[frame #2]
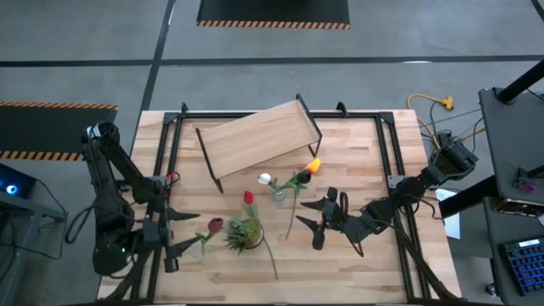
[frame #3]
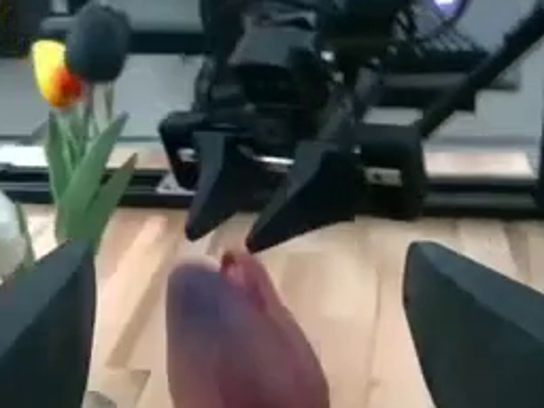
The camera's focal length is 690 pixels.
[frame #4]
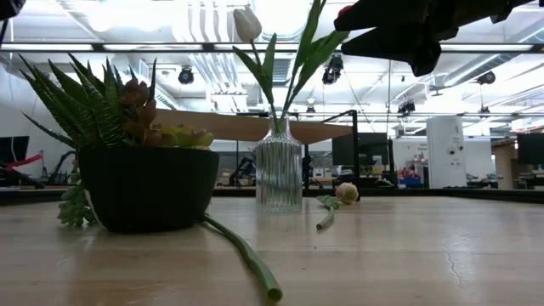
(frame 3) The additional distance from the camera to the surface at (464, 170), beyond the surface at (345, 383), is 267 millimetres.
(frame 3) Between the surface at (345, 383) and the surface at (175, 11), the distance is 835 millimetres.
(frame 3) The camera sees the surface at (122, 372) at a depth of 611 millimetres.
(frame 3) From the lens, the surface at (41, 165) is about 983 millimetres away.
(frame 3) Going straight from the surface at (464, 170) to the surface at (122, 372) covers 495 millimetres.
